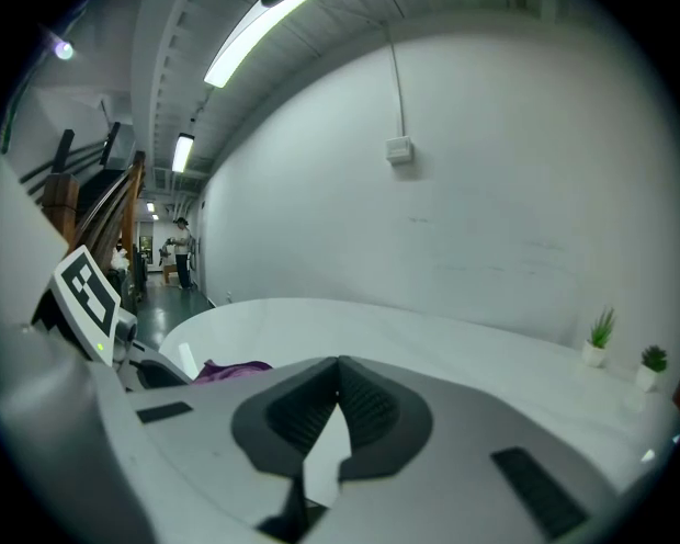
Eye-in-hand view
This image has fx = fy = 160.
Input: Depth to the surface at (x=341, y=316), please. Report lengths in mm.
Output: 485 millimeters.
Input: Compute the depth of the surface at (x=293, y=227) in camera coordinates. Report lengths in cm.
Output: 90.6 centimeters.
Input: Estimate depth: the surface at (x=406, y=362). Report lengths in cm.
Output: 26.9 centimeters.
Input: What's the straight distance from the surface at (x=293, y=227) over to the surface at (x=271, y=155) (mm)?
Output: 700 millimeters.
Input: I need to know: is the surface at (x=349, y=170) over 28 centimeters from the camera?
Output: Yes.
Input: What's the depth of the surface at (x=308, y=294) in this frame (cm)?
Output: 85.4 centimeters.
